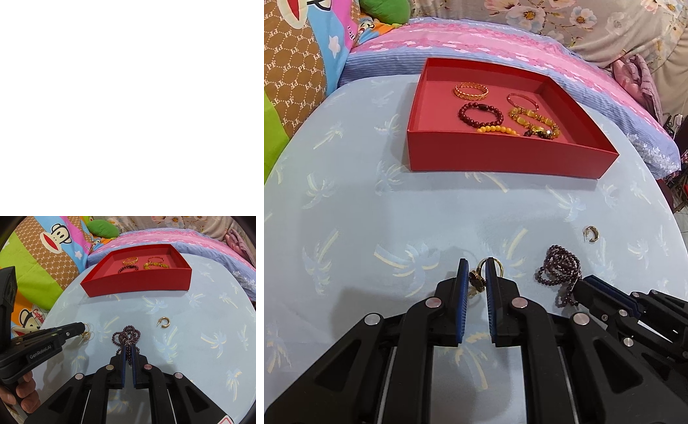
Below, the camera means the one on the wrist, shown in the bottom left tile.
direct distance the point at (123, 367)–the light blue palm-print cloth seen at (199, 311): 151 mm
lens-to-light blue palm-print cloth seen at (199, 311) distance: 137 mm
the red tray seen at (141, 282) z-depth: 179 mm
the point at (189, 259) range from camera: 246 mm
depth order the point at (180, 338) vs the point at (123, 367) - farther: the point at (180, 338)
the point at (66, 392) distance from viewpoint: 46 mm
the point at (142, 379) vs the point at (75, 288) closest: the point at (142, 379)
